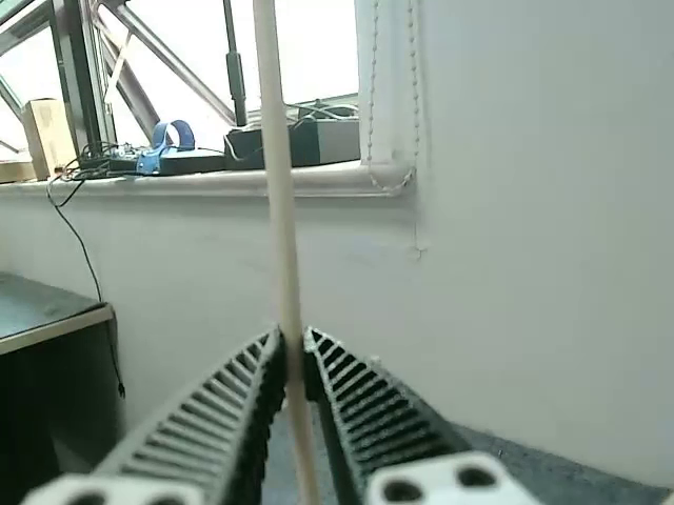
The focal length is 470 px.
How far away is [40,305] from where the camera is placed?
1035 mm

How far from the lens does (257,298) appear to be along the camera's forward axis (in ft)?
2.120

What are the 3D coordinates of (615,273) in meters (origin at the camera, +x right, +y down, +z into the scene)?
(0.220, 0.014, 0.375)

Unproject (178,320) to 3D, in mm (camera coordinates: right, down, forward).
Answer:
(-264, 109, 800)

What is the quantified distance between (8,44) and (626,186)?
197.4 centimetres

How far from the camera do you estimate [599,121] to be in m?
0.360

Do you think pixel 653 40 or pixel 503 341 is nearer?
pixel 653 40

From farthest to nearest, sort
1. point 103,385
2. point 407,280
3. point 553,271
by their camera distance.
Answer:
point 103,385
point 407,280
point 553,271

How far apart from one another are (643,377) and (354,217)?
30.0 centimetres

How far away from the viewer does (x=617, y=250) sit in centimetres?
37.1

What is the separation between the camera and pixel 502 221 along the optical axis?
16.55 inches

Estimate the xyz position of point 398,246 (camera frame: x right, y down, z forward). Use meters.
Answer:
(0.066, -0.009, 0.493)

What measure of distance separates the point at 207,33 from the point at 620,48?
0.905 metres

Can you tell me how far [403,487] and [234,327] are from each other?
0.648 meters

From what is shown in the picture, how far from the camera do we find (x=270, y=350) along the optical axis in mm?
114

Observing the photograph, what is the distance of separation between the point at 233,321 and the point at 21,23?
1487mm

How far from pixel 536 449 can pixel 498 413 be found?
45 millimetres

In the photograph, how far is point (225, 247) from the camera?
0.668 metres

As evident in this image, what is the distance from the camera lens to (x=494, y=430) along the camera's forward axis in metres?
0.471

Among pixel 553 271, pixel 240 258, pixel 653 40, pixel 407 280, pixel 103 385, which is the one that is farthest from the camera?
pixel 103 385

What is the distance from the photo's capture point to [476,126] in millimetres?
419

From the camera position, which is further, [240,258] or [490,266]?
[240,258]

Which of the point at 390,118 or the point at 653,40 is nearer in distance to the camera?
the point at 653,40
